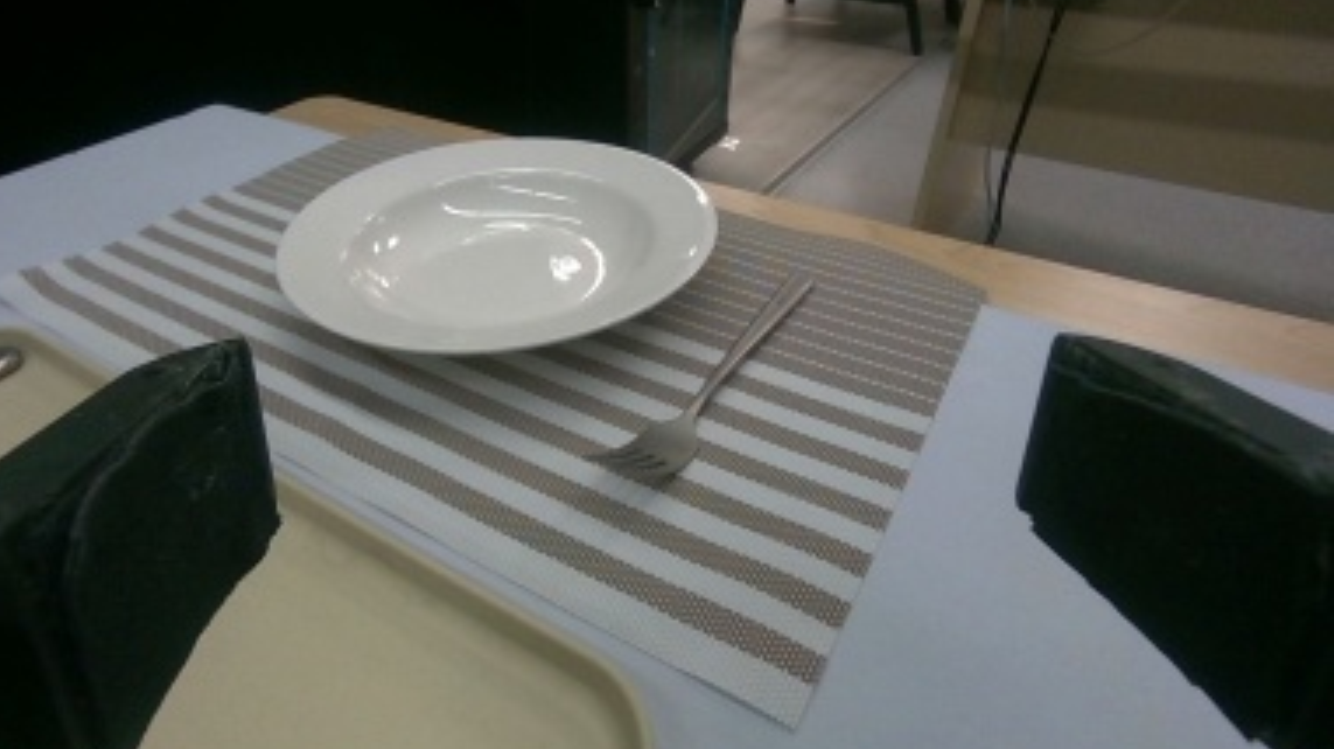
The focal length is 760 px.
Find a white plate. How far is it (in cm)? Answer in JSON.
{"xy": [495, 246], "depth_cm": 41.6}
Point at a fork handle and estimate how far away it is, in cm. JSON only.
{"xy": [786, 299], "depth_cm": 37.8}
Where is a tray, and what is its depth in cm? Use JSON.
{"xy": [372, 684], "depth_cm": 22.4}
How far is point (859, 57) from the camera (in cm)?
285.7
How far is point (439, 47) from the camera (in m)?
1.099
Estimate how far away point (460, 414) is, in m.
0.319
